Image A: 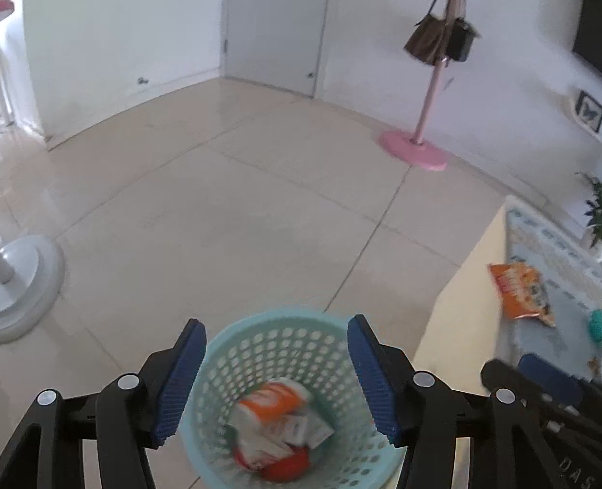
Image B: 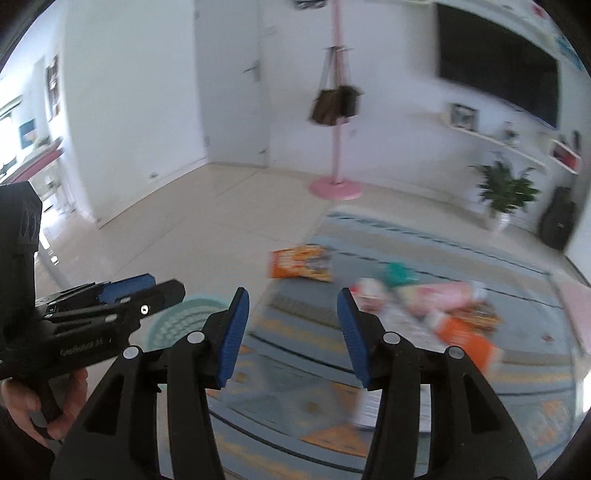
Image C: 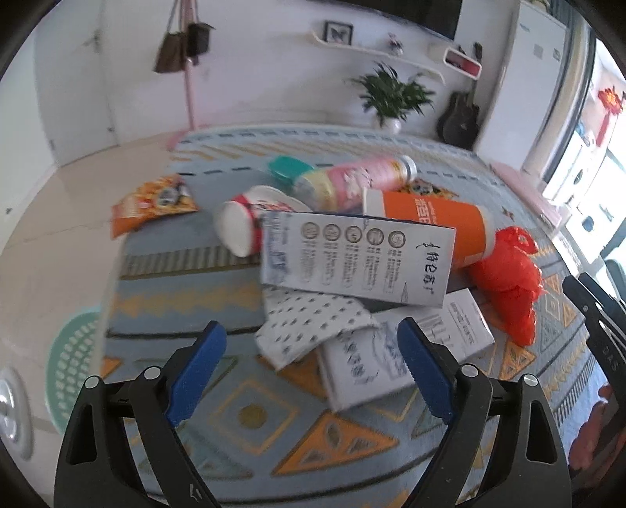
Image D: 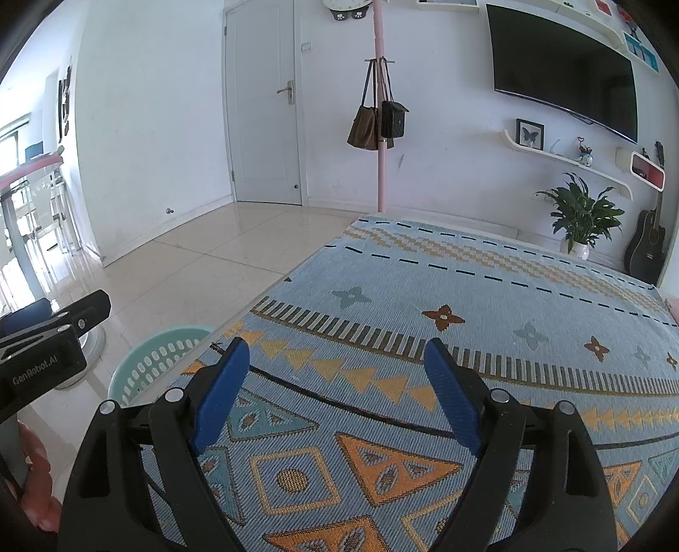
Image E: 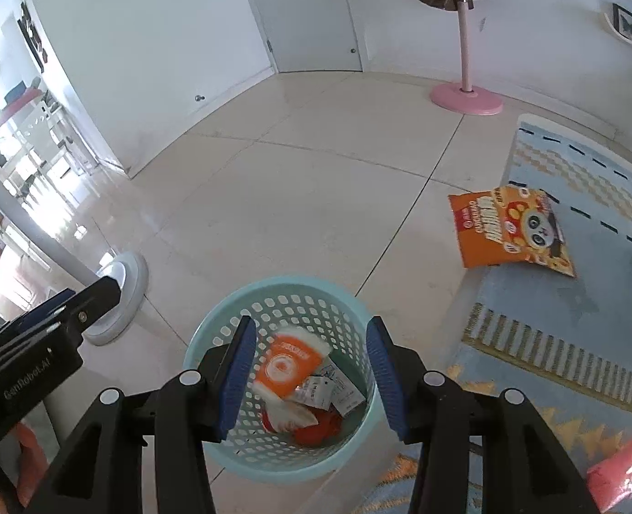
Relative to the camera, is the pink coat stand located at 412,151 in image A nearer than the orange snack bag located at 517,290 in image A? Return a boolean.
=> false
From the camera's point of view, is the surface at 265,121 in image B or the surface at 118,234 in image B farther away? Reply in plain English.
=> Of the surface at 118,234 in image B and the surface at 265,121 in image B, the one with the larger depth is the surface at 265,121 in image B.
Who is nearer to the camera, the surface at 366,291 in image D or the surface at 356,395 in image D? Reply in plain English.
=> The surface at 366,291 in image D and the surface at 356,395 in image D differ in depth, and the closer of them is the surface at 356,395 in image D.
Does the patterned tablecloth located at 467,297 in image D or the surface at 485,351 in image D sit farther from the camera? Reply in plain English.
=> Measured from the camera, the farther of the patterned tablecloth located at 467,297 in image D and the surface at 485,351 in image D is the patterned tablecloth located at 467,297 in image D.
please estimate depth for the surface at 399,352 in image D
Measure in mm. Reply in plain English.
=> The surface at 399,352 in image D lies at roughly 212 mm from the camera.
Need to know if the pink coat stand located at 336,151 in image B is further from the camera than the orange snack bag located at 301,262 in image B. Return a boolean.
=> true
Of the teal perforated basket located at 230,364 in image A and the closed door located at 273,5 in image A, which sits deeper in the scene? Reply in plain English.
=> As for the teal perforated basket located at 230,364 in image A and the closed door located at 273,5 in image A, the farther away is the closed door.
